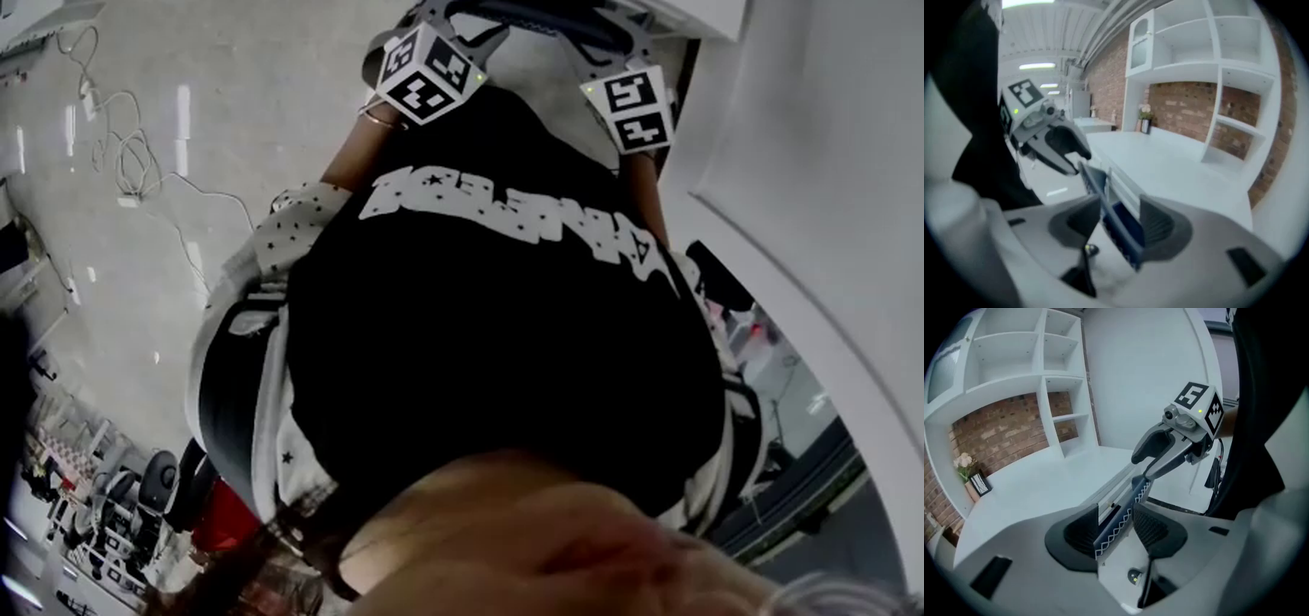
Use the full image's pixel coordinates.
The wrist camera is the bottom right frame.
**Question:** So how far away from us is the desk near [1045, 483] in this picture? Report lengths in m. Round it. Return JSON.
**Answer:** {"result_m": 0.32}

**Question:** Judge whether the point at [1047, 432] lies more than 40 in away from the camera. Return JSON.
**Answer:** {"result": false}

